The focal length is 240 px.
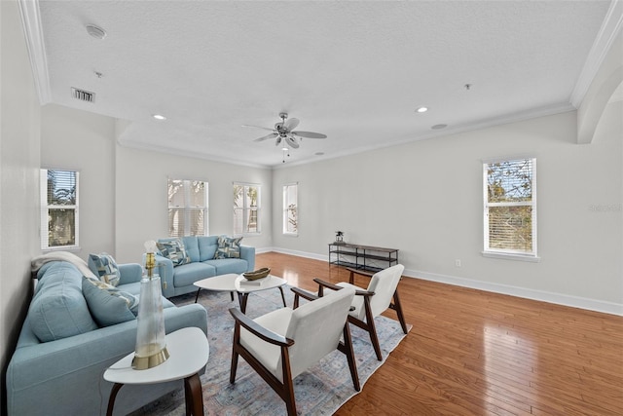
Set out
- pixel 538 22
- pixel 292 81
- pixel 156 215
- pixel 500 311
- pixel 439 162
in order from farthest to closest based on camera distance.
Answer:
pixel 156 215 > pixel 439 162 > pixel 500 311 > pixel 292 81 > pixel 538 22

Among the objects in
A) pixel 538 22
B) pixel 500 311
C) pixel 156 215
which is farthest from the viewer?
pixel 156 215

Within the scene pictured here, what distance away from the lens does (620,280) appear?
10.1ft

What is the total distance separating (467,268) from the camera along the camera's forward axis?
418 centimetres

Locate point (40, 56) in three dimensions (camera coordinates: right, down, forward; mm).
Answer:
(-2354, -1319, 2115)

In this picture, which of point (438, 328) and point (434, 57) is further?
point (438, 328)

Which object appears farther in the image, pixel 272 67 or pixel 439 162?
pixel 439 162

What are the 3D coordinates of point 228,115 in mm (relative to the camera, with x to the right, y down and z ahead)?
(-1249, -1388, 3656)

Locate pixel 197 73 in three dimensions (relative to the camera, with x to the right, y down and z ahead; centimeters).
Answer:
(-120, -141, 256)

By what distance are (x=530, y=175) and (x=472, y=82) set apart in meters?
1.99

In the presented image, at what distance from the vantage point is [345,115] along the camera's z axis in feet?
12.1

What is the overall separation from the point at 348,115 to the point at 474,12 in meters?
2.01

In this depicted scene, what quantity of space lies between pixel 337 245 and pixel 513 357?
372cm

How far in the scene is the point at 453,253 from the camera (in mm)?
4340

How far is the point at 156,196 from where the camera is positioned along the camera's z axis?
17.7ft

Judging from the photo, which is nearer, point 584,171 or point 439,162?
point 584,171

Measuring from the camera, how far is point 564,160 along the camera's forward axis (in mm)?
3396

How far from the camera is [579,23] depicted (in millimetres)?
1916

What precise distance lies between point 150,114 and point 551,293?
6.39m

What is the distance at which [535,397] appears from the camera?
1.80 metres

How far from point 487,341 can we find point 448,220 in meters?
2.29

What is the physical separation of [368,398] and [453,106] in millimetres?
3588

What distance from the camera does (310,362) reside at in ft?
5.56
